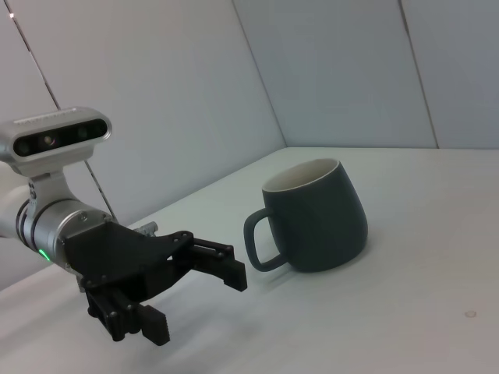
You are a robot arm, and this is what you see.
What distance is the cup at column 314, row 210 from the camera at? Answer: 43.7 centimetres
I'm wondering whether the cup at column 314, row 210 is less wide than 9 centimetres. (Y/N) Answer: N
